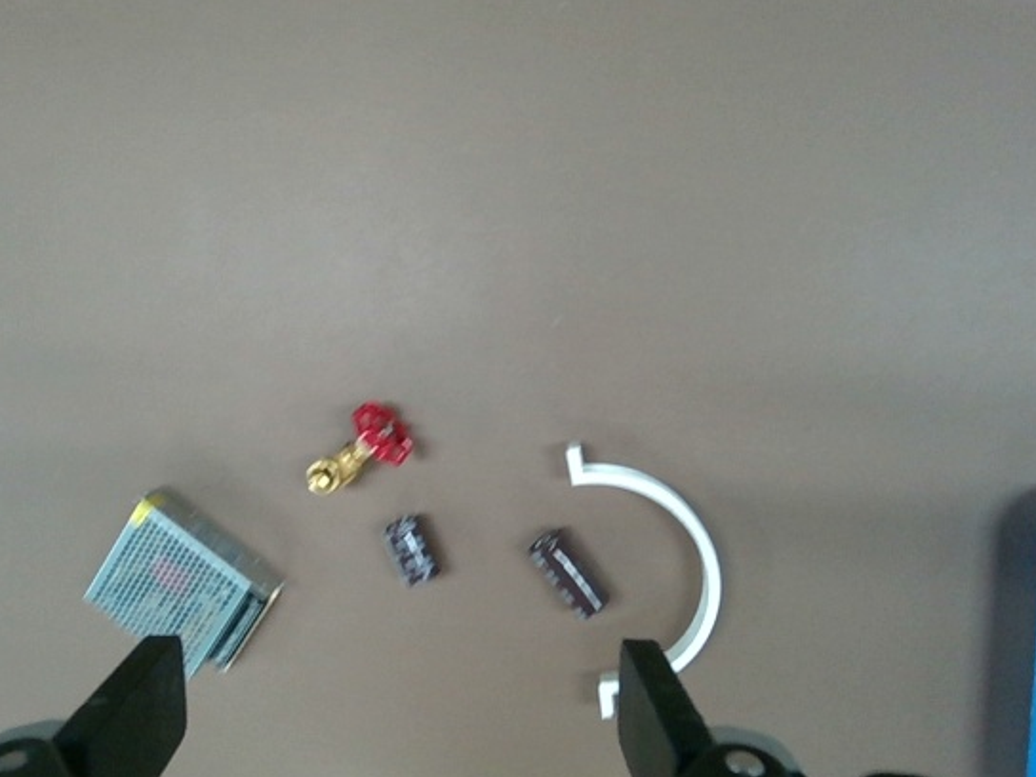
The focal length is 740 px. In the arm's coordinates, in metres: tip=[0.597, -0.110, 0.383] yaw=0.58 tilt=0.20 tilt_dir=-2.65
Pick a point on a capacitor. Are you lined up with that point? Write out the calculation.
Capacitor: pixel (412, 549)
Where the gripper would land: (537, 447)
Gap right in the picture ≈ -0.091 m
Gap up in the picture ≈ -0.073 m
Picture right, in the arm's axes = (cos(yaw), sin(yaw)) = (cos(0.58), sin(0.58)) = (0.836, 0.548)
Picture up, in the arm's axes = (-sin(yaw), cos(yaw)) = (-0.548, 0.836)
Move = gap right × picture right + gap up × picture up = -0.091 × (0.836, 0.548) + (-0.073) × (-0.548, 0.836) = (-0.036, -0.111) m
Target = tip + move = (0.597, -0.110) + (-0.036, -0.111) = (0.561, -0.221) m
Distance to move = √((-0.036)² + (-0.111)²) = 0.117 m
Lined up (within 0.02 m)? 0.117 ≥ 0.02, so no
